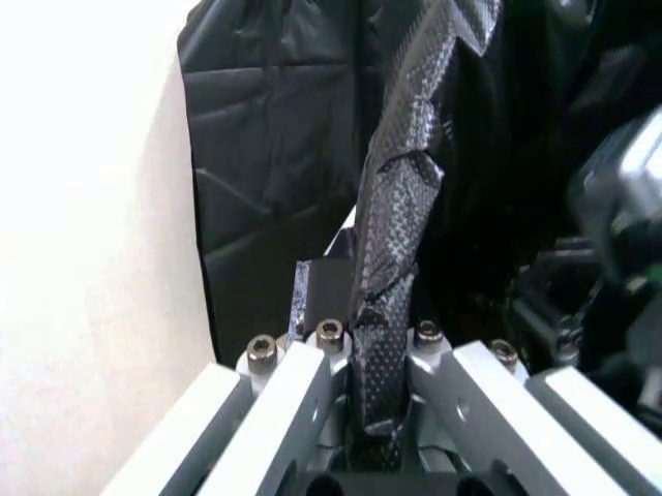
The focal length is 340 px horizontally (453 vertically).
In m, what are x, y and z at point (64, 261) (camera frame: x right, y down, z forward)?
(-0.271, 0.006, 0.337)

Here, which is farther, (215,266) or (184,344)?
(184,344)

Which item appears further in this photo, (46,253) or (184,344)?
(184,344)

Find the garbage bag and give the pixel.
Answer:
(398, 197)

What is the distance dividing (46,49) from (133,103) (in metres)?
0.070

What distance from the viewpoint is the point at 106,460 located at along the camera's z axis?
41.8 cm

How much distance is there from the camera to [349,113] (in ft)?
1.178

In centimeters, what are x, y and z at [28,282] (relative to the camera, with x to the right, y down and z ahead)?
(-30.2, 2.1, 33.1)

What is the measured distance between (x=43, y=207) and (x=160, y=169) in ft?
0.354

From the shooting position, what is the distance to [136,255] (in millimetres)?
361

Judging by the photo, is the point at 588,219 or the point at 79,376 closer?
the point at 588,219

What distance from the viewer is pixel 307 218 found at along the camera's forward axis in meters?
0.376

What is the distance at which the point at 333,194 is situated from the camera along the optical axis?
0.380m

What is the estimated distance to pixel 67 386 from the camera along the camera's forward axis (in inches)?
14.74

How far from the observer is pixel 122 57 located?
30.6 centimetres

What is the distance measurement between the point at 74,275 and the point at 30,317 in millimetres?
54

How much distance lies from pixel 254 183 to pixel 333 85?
0.363 feet

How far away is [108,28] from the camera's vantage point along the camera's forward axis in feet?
0.972
